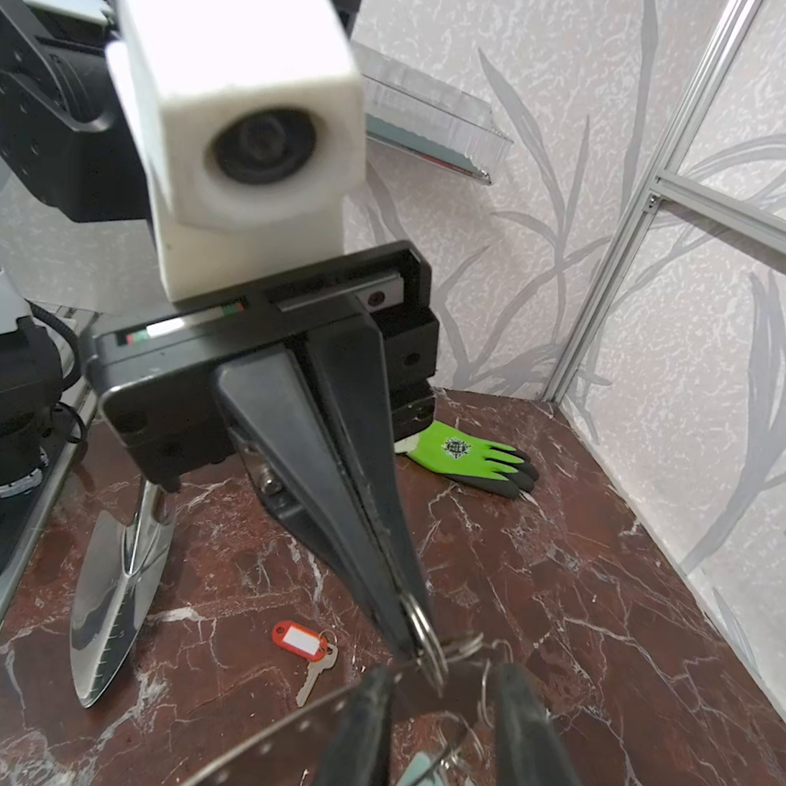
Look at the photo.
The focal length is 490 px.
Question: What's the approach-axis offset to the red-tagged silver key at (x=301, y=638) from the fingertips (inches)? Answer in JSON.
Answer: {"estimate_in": 9.0}

